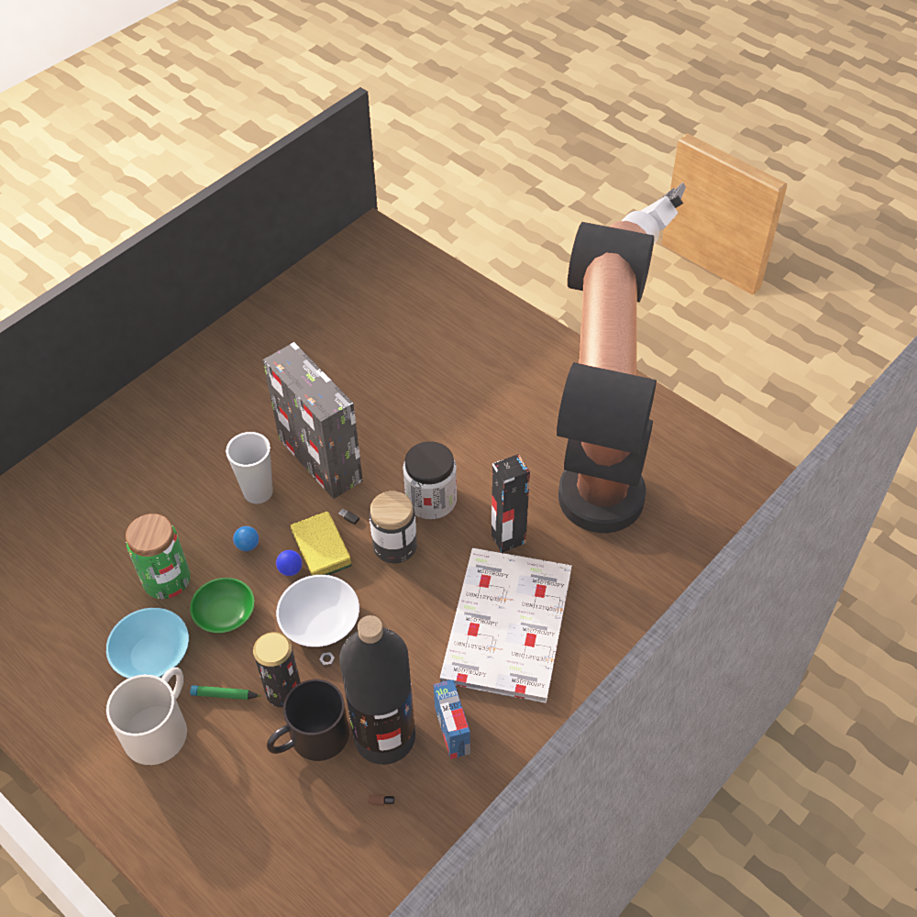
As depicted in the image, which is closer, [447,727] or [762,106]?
[447,727]

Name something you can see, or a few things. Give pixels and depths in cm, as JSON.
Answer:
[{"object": "bowl", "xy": [317, 611], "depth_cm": 186.5}]

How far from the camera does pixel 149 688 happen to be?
172.6 cm

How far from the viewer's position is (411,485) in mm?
1911

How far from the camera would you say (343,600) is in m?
1.868

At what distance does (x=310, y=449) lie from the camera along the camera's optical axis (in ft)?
6.426

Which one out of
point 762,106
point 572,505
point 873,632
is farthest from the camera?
point 762,106

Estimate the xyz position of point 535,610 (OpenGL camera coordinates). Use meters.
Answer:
(0.117, -0.229, -1.847)

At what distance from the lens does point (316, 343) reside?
2210 mm

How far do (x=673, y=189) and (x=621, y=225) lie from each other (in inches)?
10.38

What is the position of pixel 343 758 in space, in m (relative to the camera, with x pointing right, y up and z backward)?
(-0.162, -0.423, -1.723)

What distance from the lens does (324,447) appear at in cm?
189.4

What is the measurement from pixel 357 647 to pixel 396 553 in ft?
1.264

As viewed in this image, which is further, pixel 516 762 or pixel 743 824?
pixel 743 824

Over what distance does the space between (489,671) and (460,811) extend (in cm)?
20.8

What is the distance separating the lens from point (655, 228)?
198.8cm

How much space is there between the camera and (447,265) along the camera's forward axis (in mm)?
2330

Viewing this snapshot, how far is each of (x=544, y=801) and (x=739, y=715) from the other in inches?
34.01
